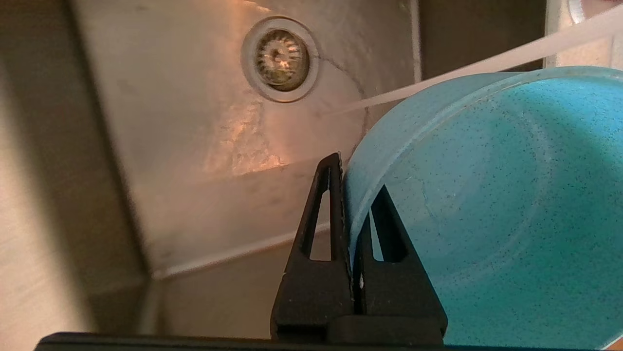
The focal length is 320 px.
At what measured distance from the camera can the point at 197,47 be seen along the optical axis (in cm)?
38.0

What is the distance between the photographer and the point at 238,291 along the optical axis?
1.356ft

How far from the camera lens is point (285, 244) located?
482 millimetres

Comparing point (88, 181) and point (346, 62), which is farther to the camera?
point (346, 62)

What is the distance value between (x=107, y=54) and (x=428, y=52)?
415 millimetres

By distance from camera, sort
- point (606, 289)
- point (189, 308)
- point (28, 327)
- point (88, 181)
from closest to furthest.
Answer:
point (606, 289), point (28, 327), point (88, 181), point (189, 308)

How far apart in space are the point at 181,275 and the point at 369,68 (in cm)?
40.8

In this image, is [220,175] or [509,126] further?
[220,175]

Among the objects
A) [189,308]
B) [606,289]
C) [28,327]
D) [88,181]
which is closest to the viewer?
[606,289]

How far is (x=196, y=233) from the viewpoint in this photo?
1.383ft

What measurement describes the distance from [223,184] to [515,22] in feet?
1.316

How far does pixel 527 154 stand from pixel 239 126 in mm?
348

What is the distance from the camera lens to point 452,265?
162 millimetres

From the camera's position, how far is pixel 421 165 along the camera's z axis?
0.149 metres

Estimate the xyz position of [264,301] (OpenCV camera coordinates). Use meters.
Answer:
(-0.062, 0.156, 0.404)

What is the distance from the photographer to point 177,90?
0.384 metres

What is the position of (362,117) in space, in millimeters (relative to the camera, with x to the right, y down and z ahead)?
(80, -100, 506)

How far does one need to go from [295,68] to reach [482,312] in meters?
0.384

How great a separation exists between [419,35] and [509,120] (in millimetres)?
389

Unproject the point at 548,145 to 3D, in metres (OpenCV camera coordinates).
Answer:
(0.104, -0.015, 0.138)

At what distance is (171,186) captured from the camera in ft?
1.308

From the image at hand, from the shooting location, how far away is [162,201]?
1.302 feet

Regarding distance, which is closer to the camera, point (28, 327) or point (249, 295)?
point (28, 327)
